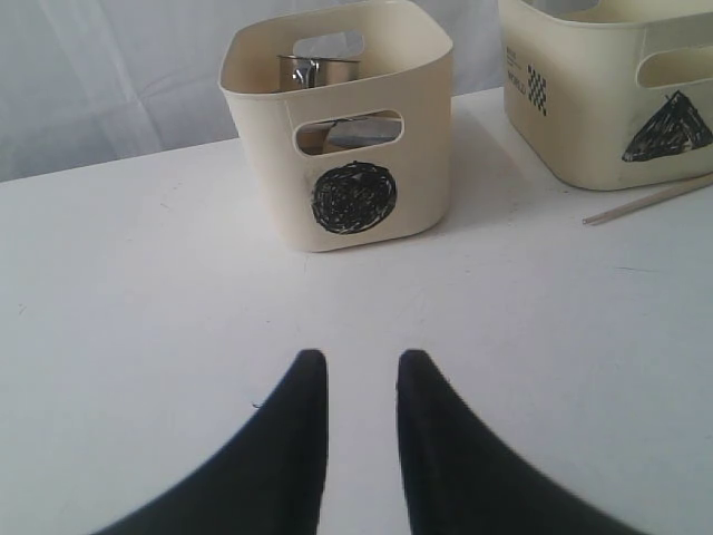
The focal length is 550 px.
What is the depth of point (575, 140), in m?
0.470
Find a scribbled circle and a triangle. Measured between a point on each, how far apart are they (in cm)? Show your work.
Scribbled circle: at (354, 194), depth ≈ 43.3 cm
Triangle: at (676, 130), depth ≈ 44.5 cm
Gap in the image plane ≈ 26.4 cm
Depth gap = 44.5 − 43.3 = 1.2 cm
Total distance = √(gap in the image plane² + depth gap²) = √(26.4² + 1.2²) = 26.4 cm
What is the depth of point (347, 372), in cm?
35.8
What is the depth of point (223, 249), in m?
0.507
